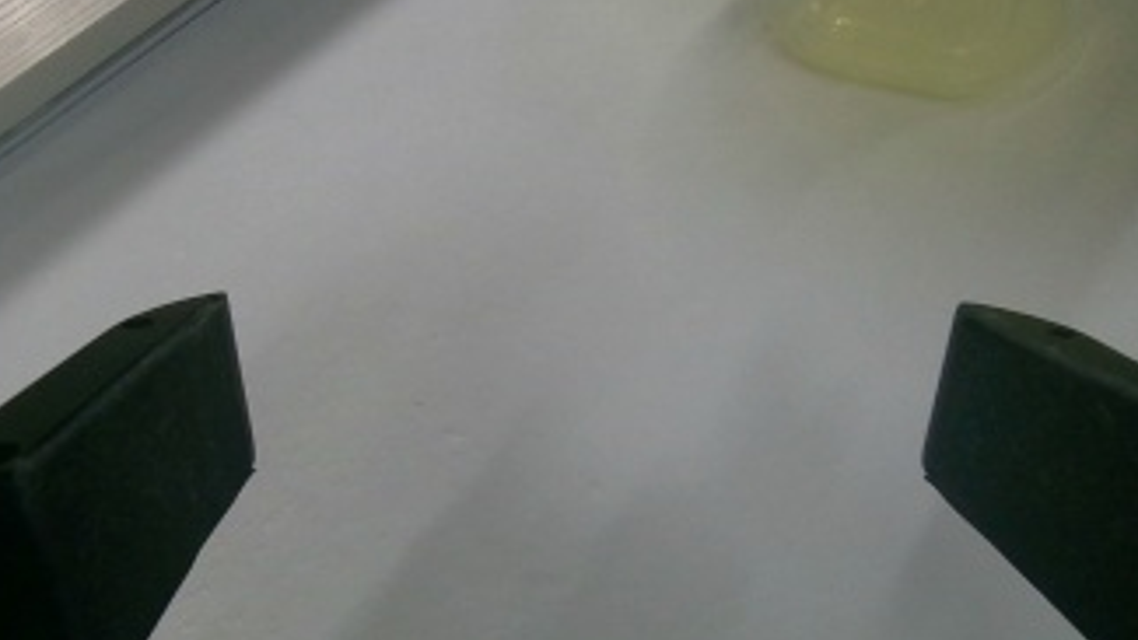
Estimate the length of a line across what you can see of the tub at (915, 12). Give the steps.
True span ~ 7.4 cm
Edge pixels: (765, 13), (1083, 13)
Span in pixels = 1083 - 765 = 318 px
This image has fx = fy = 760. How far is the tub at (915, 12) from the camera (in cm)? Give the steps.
Distance = focal length * true span / span in pixels = 760 * 7.4 / 318 = 17.7 cm
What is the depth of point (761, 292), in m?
0.151
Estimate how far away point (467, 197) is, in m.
0.170
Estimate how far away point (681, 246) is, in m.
0.158
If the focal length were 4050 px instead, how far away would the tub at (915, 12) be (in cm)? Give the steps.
Distance = focal length * true span / span in pixels = 4050 * 7.4 / 318 = 94.2 cm
